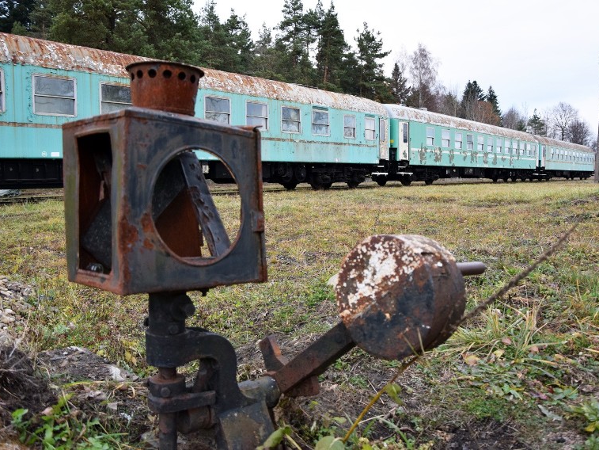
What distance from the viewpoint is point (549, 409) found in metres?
1.78

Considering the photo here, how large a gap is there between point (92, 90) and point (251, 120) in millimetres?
4416

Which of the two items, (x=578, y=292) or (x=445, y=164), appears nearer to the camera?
(x=578, y=292)

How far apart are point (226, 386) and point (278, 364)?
0.24 m

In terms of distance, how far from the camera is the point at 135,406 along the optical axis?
183 cm

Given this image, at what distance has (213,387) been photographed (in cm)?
148

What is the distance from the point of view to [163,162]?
1239 mm

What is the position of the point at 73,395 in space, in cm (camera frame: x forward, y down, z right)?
(175, 59, -79)

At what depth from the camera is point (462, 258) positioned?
387 centimetres

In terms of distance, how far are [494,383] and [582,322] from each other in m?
0.71

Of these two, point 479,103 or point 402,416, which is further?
point 479,103

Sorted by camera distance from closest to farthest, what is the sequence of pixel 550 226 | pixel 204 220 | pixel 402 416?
pixel 204 220
pixel 402 416
pixel 550 226

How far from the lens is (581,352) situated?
2.11m

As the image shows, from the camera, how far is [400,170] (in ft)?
66.3

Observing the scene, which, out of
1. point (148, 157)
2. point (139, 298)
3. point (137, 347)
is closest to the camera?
point (148, 157)

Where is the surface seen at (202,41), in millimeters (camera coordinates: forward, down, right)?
(24917, -9064, -4777)

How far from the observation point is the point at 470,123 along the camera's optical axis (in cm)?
2548

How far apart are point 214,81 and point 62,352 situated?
37.2 ft

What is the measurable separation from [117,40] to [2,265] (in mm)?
18060

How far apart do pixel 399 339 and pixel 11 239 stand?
5.56 meters

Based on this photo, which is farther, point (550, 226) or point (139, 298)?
point (550, 226)

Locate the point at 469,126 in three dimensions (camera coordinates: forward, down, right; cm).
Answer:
(2509, -491, 849)

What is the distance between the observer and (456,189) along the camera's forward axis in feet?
48.2
